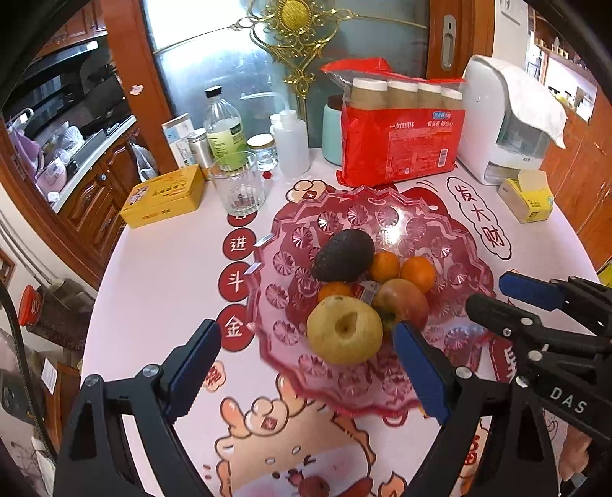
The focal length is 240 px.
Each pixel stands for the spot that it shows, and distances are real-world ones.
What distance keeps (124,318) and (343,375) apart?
0.34 m

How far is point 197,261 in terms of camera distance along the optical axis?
1.125ft

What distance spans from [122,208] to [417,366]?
0.55 metres

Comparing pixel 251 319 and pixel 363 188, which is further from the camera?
pixel 363 188

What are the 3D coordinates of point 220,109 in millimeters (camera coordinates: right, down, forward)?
(-154, -274, 347)

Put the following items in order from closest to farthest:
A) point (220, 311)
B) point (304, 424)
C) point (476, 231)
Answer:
point (304, 424)
point (220, 311)
point (476, 231)

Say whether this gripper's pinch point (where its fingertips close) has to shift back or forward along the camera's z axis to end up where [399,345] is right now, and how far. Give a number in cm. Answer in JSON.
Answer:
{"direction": "back", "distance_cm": 3.0}

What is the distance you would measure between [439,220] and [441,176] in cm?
23.5

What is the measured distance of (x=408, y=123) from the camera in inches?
12.30

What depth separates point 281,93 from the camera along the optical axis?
0.42 m

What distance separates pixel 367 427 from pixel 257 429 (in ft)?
0.39

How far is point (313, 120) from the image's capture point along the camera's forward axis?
481mm

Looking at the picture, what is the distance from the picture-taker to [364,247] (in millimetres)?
264

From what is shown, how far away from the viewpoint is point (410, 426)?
19.0 centimetres

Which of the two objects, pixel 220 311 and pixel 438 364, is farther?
pixel 220 311

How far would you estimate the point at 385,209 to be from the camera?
0.30 meters

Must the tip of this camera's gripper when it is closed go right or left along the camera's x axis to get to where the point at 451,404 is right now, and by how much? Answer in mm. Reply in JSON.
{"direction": "right", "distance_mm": 49}

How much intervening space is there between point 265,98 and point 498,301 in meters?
0.54

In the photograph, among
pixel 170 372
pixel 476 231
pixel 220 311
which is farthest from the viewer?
pixel 476 231

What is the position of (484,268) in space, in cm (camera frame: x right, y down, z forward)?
(20.8, 1.1, 21.4)

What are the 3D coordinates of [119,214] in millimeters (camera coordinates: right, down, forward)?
(-1153, -278, 1109)

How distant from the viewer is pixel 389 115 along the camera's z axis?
29.5 cm

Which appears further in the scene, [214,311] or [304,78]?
[304,78]

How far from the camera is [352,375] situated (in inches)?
7.99

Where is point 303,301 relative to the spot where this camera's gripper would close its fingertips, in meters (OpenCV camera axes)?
(-0.001, 0.015, 0.140)

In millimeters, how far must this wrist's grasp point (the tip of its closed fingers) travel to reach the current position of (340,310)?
83

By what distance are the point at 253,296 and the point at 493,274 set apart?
355mm
